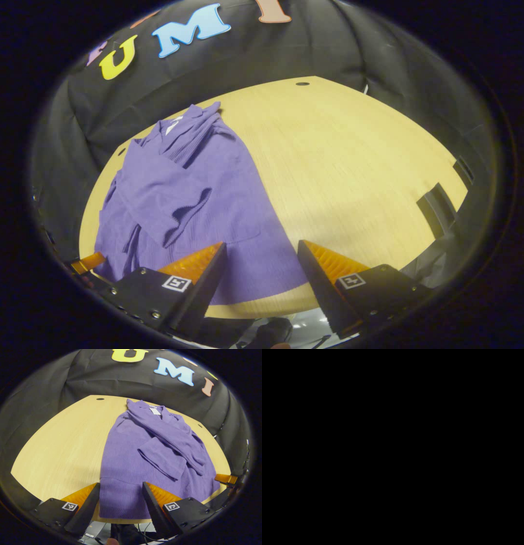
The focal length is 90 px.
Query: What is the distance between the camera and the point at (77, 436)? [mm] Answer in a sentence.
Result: The camera is separated from the point at (77, 436) by 238 mm.
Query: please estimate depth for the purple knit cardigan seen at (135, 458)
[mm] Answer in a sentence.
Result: From the viewpoint of this photo, the purple knit cardigan seen at (135, 458) is 220 mm away.
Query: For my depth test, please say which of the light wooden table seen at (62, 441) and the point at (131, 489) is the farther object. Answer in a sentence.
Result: Comparing the light wooden table seen at (62, 441) with the point at (131, 489), the object at greater depth is the light wooden table seen at (62, 441).
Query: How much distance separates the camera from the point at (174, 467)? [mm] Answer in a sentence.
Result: The point at (174, 467) appears at a camera distance of 212 mm.
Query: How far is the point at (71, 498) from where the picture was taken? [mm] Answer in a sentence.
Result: The z-distance from the camera to the point at (71, 498) is 72 mm.
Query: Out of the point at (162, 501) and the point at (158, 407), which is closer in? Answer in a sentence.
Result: Out of the point at (162, 501) and the point at (158, 407), closest to the camera is the point at (162, 501).
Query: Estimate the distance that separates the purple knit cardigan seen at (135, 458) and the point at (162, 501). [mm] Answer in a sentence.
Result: The vector from the purple knit cardigan seen at (135, 458) to the point at (162, 501) has a length of 146 mm.
